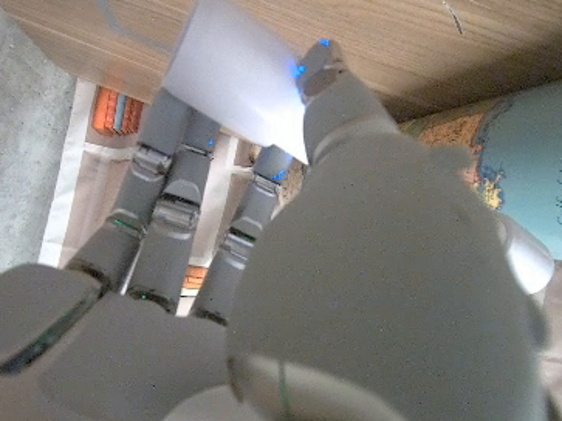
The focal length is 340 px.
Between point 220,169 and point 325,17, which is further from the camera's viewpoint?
point 220,169

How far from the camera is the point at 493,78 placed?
357mm

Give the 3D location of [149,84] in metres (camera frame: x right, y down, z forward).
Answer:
(-0.242, -0.212, 0.617)

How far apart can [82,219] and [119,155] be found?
5.99 inches

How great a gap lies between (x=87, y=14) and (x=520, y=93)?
511 mm

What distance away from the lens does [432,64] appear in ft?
1.188

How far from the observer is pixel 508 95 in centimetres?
33.7

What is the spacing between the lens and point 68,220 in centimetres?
69.7

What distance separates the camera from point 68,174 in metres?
0.709

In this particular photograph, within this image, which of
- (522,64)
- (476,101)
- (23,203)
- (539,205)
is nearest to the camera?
(539,205)

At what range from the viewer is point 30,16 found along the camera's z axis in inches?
20.44

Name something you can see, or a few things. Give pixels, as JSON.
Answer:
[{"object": "white cylinder", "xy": [231, 62]}]

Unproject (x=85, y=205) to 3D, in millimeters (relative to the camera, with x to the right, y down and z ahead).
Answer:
(-428, -11, 706)

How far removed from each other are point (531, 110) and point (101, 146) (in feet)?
2.411

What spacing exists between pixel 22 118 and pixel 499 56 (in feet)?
2.487

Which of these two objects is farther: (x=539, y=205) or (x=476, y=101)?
(x=476, y=101)

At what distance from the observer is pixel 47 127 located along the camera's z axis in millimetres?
711

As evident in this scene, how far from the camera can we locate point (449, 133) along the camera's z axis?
13.67 inches
